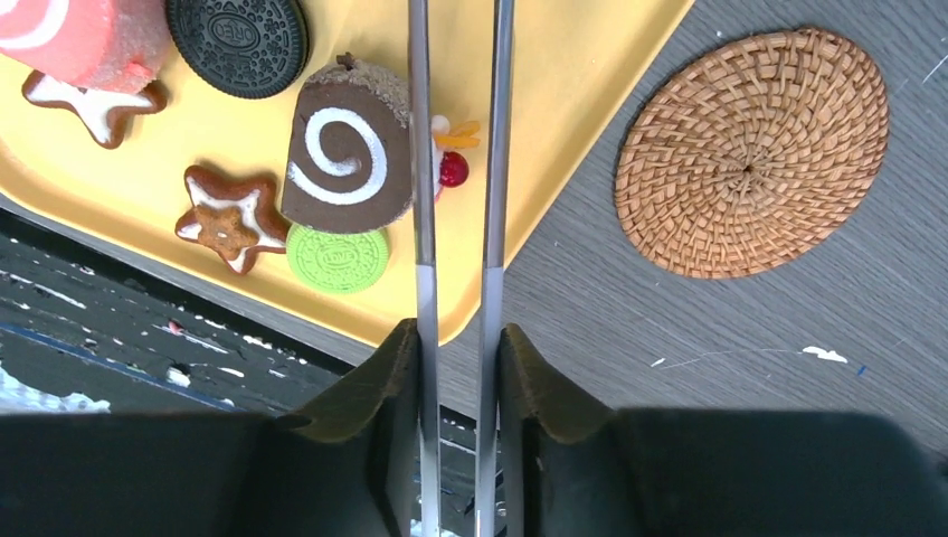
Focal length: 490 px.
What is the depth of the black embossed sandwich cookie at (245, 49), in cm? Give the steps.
Real size ~ 4.4 cm
Opposite edges: (178, 49), (307, 49)
Size in pixels = 307 - 178 = 129 px
Depth = focal length * real size / size in pixels = 490 * 4.4 / 129 = 16.7 cm
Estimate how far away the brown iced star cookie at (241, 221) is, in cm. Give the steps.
Real size ~ 4.4 cm
Opposite edges: (185, 212), (289, 230)
Size in pixels = sqrt((289 - 185)**2 + (230 - 212)**2) = 106 px
Depth = focal length * real size / size in pixels = 490 * 4.4 / 106 = 20.3 cm
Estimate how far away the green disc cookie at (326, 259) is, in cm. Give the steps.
Real size ~ 4.3 cm
Opposite edges: (288, 257), (387, 263)
Size in pixels = sqrt((387 - 288)**2 + (263 - 257)**2) = 99 px
Depth = focal length * real size / size in pixels = 490 * 4.3 / 99 = 21.3 cm
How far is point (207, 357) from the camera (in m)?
0.269
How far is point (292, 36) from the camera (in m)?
0.164
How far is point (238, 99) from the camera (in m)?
0.186
